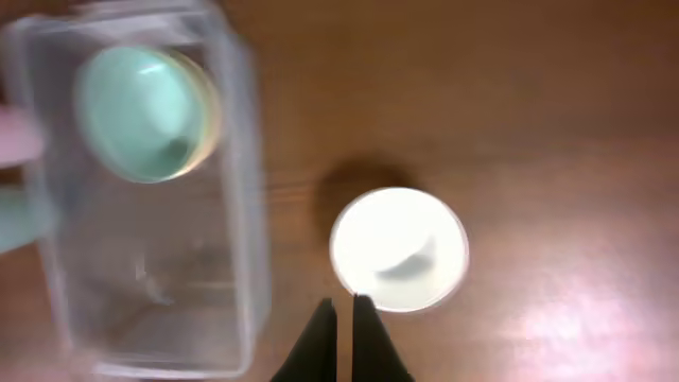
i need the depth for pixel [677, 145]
That's 31.7 cm.

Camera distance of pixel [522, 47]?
It's roughly 32.6 cm from the lens.

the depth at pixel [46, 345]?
It's roughly 45.1 cm from the lens.

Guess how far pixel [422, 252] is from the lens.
About 36.3 cm.

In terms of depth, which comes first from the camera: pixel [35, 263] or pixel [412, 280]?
It's pixel [412, 280].

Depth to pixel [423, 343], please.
Pixel [423, 343] sits about 37.5 cm away.

